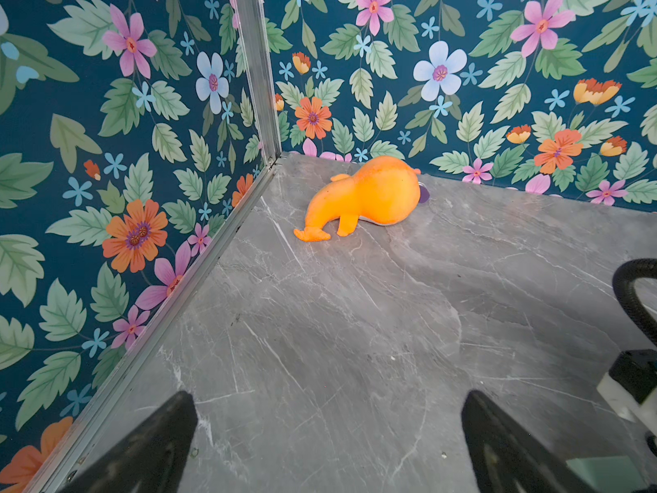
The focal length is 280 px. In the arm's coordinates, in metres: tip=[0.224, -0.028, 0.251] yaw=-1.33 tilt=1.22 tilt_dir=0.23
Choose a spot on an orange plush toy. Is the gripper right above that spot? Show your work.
Orange plush toy: pixel (378, 196)
Spot straight below the gripper: (330, 483)
Offset right in the picture ≈ 0.076 m
Offset up in the picture ≈ 0.335 m
Picture right, in the arm's axes = (cos(yaw), sin(yaw)) = (cos(-1.33), sin(-1.33)) = (0.238, -0.971)
Picture up, in the arm's axes = (-sin(yaw), cos(yaw)) = (0.971, 0.238)
Move = offset right · picture right + offset up · picture up = 0.076 · (0.238, -0.971) + 0.335 · (0.971, 0.238) = (0.343, 0.006) m
Goal = tip + move = (0.224, -0.028) + (0.343, 0.006) = (0.567, -0.022) m
Length of the move = √(0.343² + 0.006²) = 0.343 m
Lined up (within 0.02 m)? 0.343 ≥ 0.02, so no
